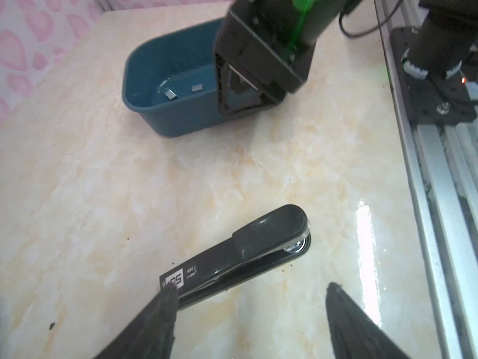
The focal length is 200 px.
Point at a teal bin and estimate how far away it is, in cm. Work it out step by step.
Location: (171, 62)
Opposite edges: (171, 33), (174, 136)
Size in pixels = √((174 - 171)² + (136 - 33)²) = 103 px
True size ≈ 16.9 cm
Distance from the camera = focal length × true size / size in pixels = 200 × 16.9 / 103 = 32.8 cm
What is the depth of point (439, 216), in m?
0.209
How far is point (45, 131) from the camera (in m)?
0.367
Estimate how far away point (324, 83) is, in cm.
32.1
